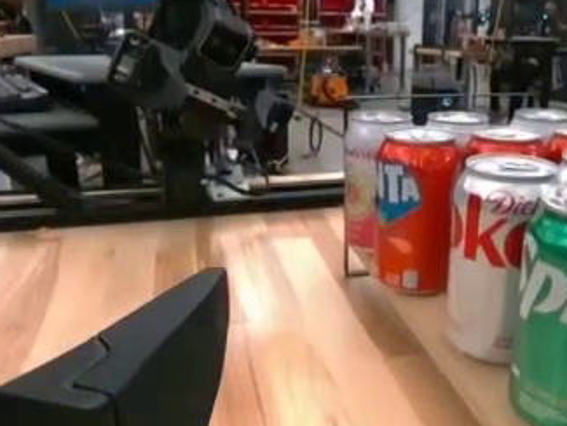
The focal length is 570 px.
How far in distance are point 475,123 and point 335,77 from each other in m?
4.532

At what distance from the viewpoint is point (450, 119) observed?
47.6 centimetres

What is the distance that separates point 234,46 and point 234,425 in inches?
15.74

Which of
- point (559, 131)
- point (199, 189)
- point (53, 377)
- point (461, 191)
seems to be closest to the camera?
point (53, 377)

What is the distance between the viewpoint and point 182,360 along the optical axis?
0.083 m

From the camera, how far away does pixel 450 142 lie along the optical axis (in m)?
0.408

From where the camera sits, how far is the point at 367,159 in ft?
1.544

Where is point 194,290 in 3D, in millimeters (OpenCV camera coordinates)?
(-14, 12, 93)

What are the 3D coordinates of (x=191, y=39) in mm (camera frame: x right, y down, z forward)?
(-91, -175, 577)

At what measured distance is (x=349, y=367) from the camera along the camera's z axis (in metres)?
0.355

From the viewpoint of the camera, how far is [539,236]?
0.268 m

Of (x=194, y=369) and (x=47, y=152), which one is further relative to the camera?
(x=47, y=152)

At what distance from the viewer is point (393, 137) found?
423 mm

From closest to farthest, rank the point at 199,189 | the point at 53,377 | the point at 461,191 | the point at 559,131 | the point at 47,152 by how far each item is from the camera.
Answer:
the point at 53,377
the point at 461,191
the point at 559,131
the point at 199,189
the point at 47,152

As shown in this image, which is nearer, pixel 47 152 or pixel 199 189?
pixel 199 189

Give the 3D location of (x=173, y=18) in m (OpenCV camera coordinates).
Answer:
(-0.107, -0.193, 0.570)

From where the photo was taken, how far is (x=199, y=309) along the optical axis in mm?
88

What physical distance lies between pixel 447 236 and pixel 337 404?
160mm

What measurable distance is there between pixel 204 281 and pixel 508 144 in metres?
0.349

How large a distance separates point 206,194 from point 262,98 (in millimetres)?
179

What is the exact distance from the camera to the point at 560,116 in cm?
47.8

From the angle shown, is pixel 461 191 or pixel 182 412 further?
pixel 461 191

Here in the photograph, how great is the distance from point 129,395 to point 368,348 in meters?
0.324
